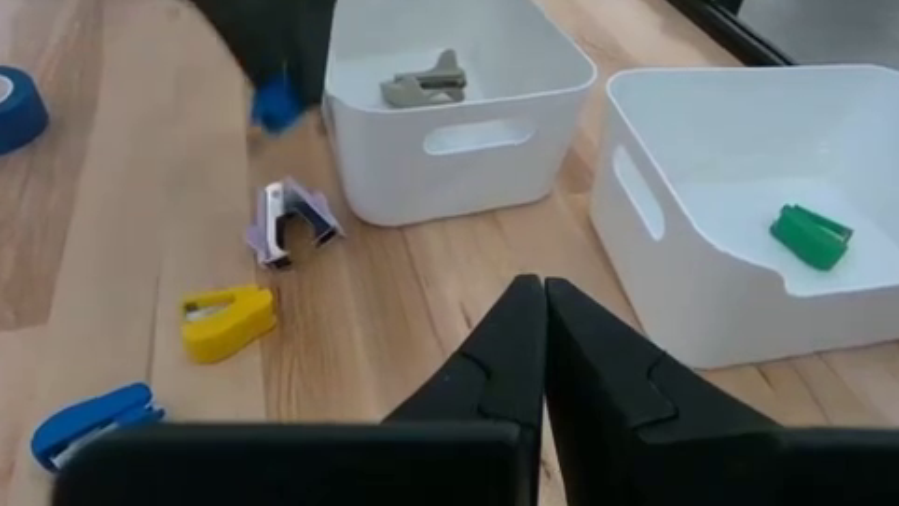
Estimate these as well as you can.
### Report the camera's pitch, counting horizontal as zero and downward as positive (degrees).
47

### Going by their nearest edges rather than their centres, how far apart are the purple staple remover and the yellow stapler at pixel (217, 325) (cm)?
3

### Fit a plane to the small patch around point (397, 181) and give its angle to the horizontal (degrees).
85

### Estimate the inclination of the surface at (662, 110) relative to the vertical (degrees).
3

